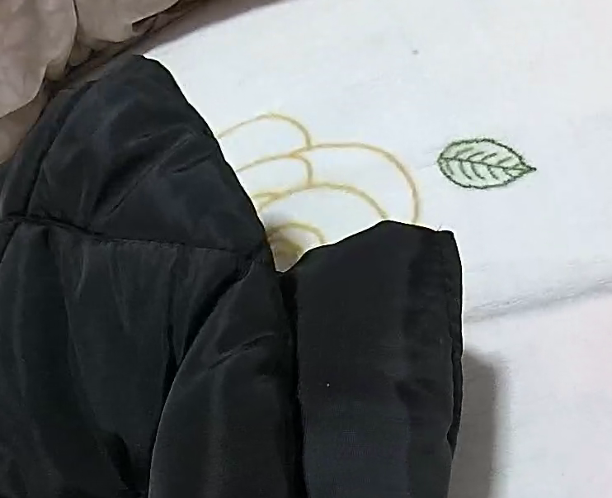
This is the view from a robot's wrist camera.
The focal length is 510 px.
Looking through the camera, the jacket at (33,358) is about 12.7 centimeters away.
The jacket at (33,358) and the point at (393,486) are 10.4 centimeters apart.
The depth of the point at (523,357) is 15.2 centimeters.
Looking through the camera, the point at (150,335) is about 12.0 centimeters away.
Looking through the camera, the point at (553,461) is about 13.0 centimeters away.
